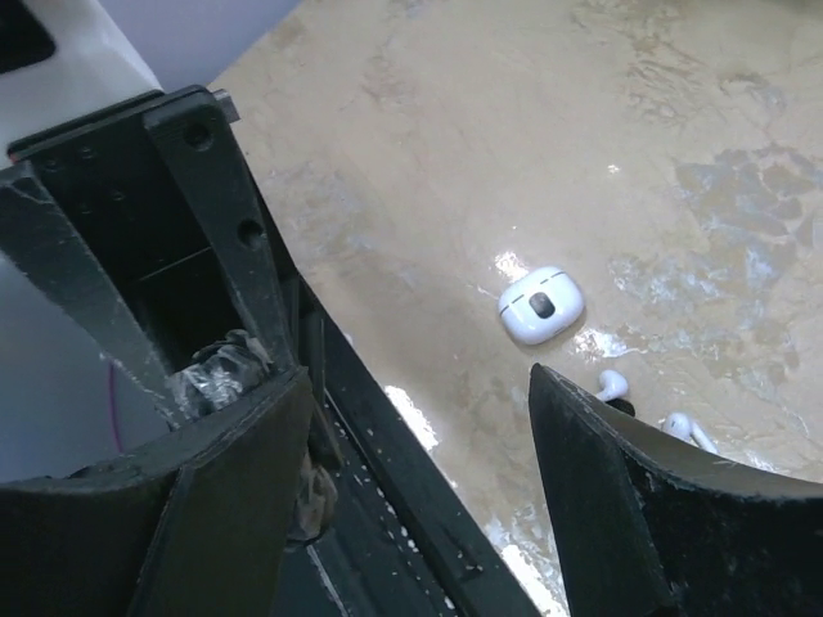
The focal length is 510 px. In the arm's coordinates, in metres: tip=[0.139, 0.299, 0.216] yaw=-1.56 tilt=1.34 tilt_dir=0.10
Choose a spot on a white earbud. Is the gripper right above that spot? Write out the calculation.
White earbud: pixel (678, 424)
Spot straight below the gripper: (534, 474)
Offset right in the image ≈ 0.086 m
Offset up in the image ≈ 0.020 m
Image right, in the arm's axes = (cos(yaw), sin(yaw)) = (cos(-1.56), sin(-1.56)) = (0.011, -1.000)
Image up, in the arm's axes = (-sin(yaw), cos(yaw)) = (1.000, 0.011)
Move = offset right · image right + offset up · image up = 0.086 · (0.011, -1.000) + 0.020 · (1.000, 0.011) = (0.021, -0.086) m
New position = tip + move = (0.139, 0.299) + (0.021, -0.086) = (0.160, 0.213) m
Length of the move = √(0.021² + (-0.086)²) = 0.089 m
Lined up (within 0.02 m)? 0.089 ≥ 0.02, so no
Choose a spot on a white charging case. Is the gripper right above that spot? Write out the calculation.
White charging case: pixel (544, 302)
Spot straight below the gripper: (534, 474)
Offset right in the image ≈ 0.022 m
Offset up in the image ≈ 0.103 m
Image right, in the arm's axes = (cos(yaw), sin(yaw)) = (cos(-1.56), sin(-1.56)) = (0.011, -1.000)
Image up, in the arm's axes = (-sin(yaw), cos(yaw)) = (1.000, 0.011)
Move = offset right · image right + offset up · image up = 0.022 · (0.011, -1.000) + 0.103 · (1.000, 0.011) = (0.103, -0.021) m
New position = tip + move = (0.139, 0.299) + (0.103, -0.021) = (0.242, 0.278) m
Length of the move = √(0.103² + (-0.021)²) = 0.105 m
Lined up (within 0.02 m)? 0.105 ≥ 0.02, so no
